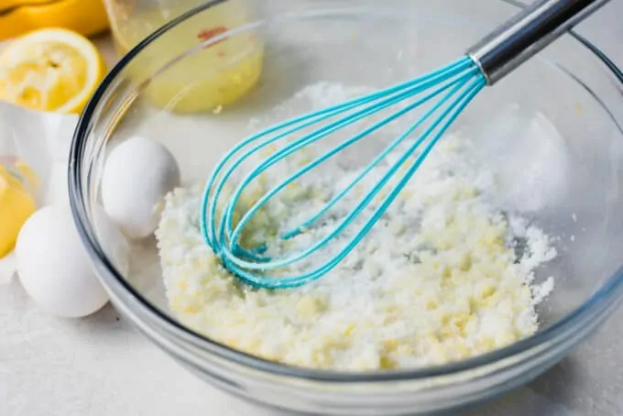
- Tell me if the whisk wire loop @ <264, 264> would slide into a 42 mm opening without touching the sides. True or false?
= False.
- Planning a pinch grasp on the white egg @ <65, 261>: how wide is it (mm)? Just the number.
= 47
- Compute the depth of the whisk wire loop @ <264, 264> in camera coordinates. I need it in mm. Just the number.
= 484
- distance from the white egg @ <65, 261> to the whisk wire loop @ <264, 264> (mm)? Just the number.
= 84
